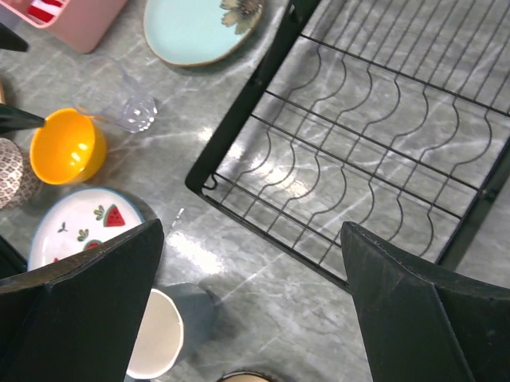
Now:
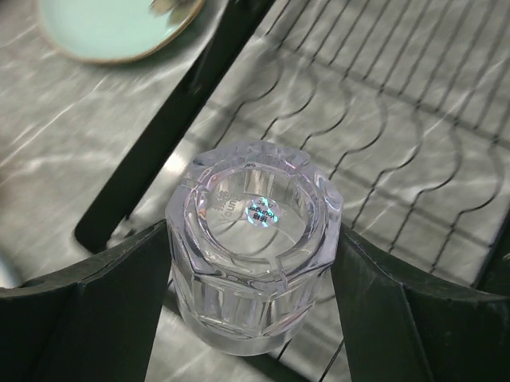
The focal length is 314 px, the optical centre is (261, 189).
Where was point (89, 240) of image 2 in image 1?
[194, 187]
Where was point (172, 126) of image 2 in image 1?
[243, 109]
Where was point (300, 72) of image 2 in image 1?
[336, 63]
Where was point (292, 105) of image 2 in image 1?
[330, 89]
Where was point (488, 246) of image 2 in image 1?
[477, 188]
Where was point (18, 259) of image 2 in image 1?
[142, 204]
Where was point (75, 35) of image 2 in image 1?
[169, 46]
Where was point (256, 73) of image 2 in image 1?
[302, 66]
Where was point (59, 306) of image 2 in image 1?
on the gripper
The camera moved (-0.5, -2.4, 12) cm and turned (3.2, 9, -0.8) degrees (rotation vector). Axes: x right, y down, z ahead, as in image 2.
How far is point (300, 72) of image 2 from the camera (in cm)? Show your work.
In image 1: (336, 63)
Lens distortion: small
Corrected for the turn = (336, 63) rotated by (-3.2, -9, 0.8) degrees = (286, 86)
Shift in x = 286 - 300 = -14 px
Pixels from centre = 286 - 261 = 25 px
Depth = (focal length × move right - pixels from centre × move ahead) / shift = (314 × (-0.5) - 25 × 12) / (-14) = (-157 - 300) / (-14) = -457 / (-14) = 32.6 cm
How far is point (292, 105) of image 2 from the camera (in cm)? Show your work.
In image 1: (330, 89)
Lens distortion: small
Corrected for the turn = (330, 89) rotated by (-3.2, -9, 0.8) degrees = (280, 111)
Shift in x = 280 - 292 = -12 px
Pixels from centre = 280 - 261 = 19 px
Depth = (focal length × move right - pixels from centre × move ahead) / shift = (314 × (-0.5) - 19 × 12) / (-12) = (-157 - 228) / (-12) = -385 / (-12) = 32.1 cm
